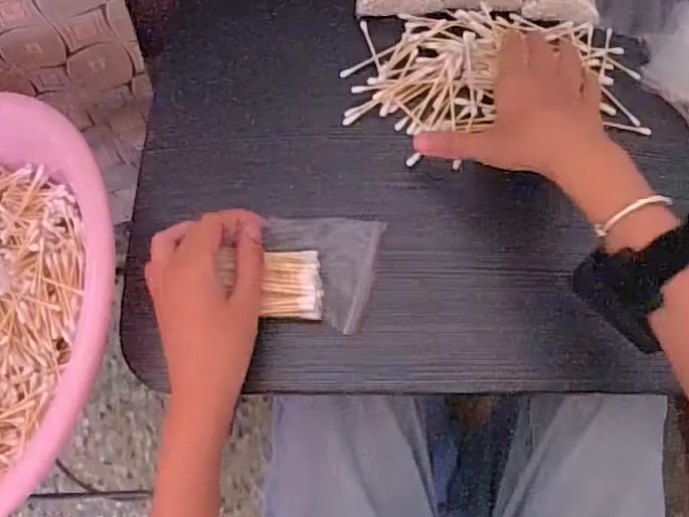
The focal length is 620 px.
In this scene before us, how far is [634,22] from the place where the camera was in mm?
469

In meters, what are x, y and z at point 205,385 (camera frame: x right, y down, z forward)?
(-0.082, 0.071, 0.347)

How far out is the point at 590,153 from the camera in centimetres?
31.2

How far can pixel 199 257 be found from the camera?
37.2cm

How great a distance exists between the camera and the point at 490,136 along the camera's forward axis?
1.201 ft

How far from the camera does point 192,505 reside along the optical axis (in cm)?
32.4

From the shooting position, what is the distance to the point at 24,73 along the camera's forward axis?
0.501 m

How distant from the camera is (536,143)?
13.21 inches

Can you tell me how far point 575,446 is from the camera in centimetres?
45.1

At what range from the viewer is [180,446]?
33.6 cm
